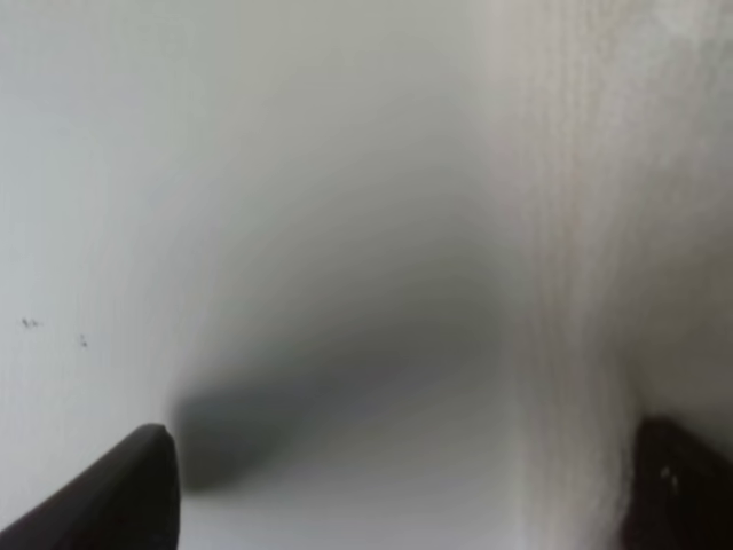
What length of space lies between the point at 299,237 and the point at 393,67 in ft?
0.10

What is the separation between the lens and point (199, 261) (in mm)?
117

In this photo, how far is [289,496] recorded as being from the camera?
129mm

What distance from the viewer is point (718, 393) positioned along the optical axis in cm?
11.7

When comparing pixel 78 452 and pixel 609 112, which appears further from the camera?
pixel 78 452

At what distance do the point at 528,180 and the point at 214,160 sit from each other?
0.164 feet

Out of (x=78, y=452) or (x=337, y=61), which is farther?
(x=78, y=452)

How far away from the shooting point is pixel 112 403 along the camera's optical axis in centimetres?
12.5

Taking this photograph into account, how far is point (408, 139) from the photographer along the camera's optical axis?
109 millimetres

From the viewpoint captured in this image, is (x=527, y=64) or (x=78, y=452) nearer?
(x=527, y=64)

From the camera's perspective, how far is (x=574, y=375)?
0.387ft

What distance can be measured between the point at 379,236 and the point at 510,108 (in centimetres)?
2.8

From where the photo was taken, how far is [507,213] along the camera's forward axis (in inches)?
4.40

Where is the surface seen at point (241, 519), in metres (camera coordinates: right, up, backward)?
(-0.023, -0.046, -0.130)

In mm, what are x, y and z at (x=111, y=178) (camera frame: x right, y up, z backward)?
(-41, 15, -113)

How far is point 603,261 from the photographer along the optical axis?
0.11 meters

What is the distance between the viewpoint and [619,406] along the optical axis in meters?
0.12

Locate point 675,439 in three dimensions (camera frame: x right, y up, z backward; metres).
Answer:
(0.045, -0.024, -0.102)

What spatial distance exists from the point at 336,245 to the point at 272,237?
0.035ft

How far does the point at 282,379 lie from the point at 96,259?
0.122 ft

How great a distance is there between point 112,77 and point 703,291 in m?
0.10
